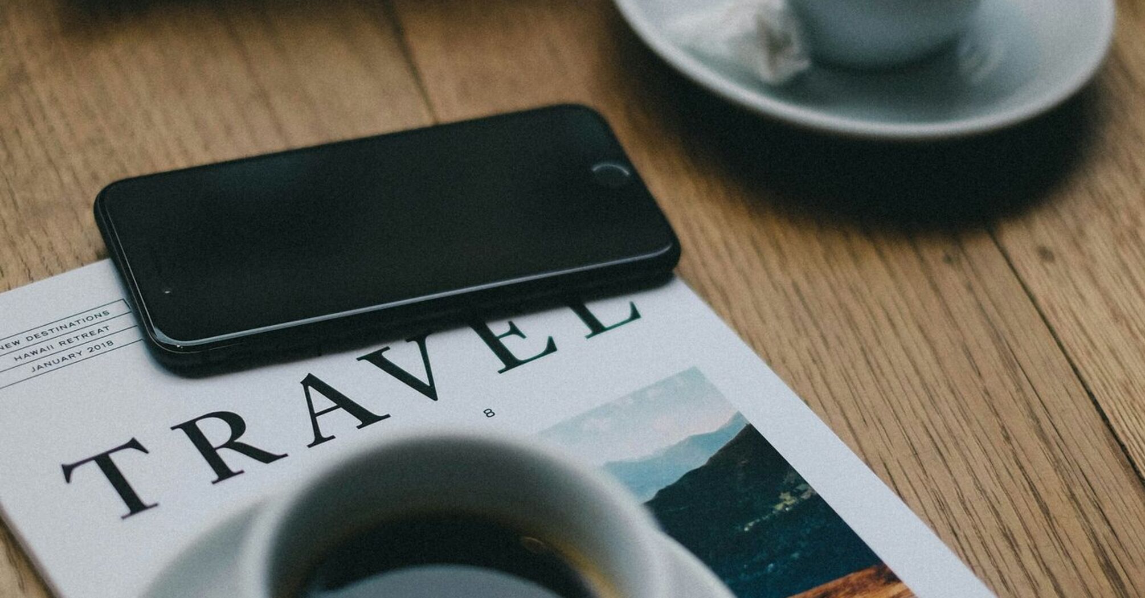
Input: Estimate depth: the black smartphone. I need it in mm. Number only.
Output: 354
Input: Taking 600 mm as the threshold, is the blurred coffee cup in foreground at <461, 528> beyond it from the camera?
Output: no
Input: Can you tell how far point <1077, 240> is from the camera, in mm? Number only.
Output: 387
